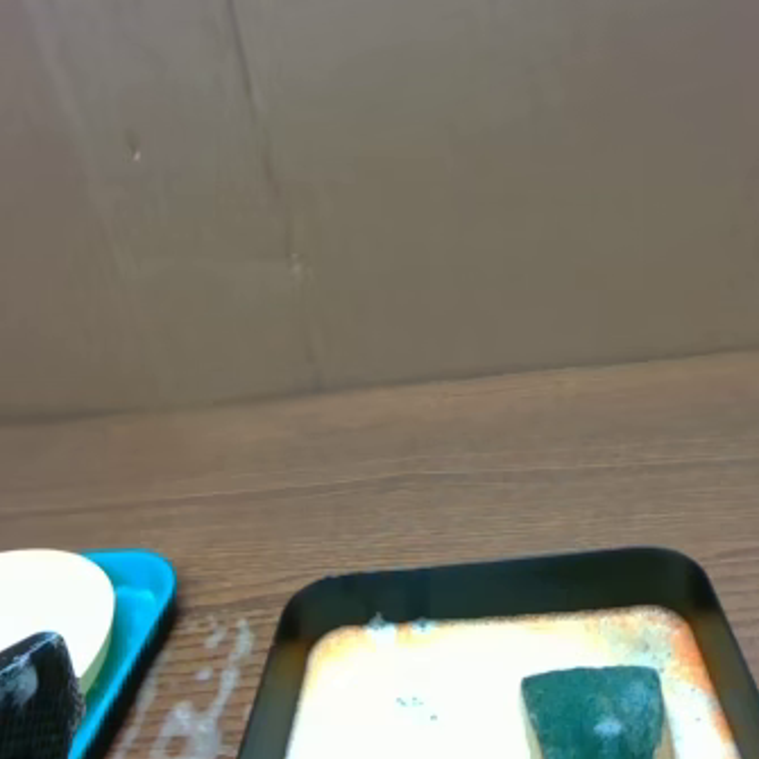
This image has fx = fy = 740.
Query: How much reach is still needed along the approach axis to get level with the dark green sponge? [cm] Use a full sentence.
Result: The gripper's remaining advance to be level with the dark green sponge is 12.8 cm.
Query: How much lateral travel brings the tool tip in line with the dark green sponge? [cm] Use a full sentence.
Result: Relative to the jaws, the side-to-side position of the dark green sponge is 6.2 cm to the right.
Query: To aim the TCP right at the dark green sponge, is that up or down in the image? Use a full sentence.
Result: Judging by the wrist camera, the tool tip reaches alignment with the dark green sponge by moving down.
